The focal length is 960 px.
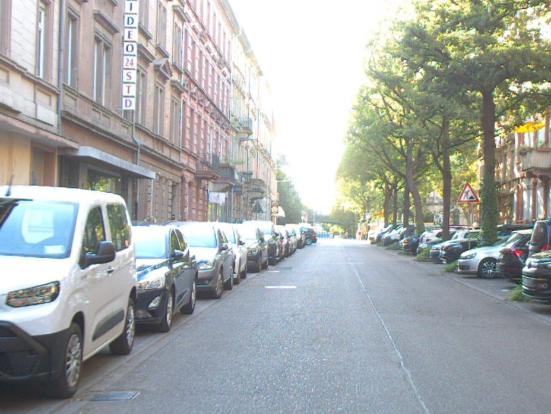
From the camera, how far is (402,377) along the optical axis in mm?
9568

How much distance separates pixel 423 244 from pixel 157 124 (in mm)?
14199

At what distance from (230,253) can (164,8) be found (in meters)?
23.8

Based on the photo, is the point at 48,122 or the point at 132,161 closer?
the point at 48,122

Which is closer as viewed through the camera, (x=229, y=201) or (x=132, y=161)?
(x=132, y=161)

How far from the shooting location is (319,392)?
28.5 feet

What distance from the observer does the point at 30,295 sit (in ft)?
26.3

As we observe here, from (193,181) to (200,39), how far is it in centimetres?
771

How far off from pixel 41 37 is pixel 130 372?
17.8m

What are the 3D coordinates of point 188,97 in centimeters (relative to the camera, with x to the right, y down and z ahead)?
(-451, -543, 5067)

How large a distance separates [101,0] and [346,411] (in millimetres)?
25778

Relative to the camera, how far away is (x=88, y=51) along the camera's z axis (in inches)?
1184

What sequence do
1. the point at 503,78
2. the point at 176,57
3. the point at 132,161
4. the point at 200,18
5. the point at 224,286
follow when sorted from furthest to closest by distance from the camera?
the point at 200,18, the point at 176,57, the point at 132,161, the point at 503,78, the point at 224,286

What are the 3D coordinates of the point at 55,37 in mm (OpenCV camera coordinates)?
(-5948, -4380, 26737)

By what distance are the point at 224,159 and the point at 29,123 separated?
39005 millimetres

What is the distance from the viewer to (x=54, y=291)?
321 inches

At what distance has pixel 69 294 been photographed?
8299 mm

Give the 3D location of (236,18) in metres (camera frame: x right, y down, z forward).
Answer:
(-2.67, -12.32, 66.28)

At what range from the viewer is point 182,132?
158 feet

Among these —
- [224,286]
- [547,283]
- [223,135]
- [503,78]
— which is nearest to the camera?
[547,283]

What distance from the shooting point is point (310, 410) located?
7.83m

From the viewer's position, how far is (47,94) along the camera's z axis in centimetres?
2607
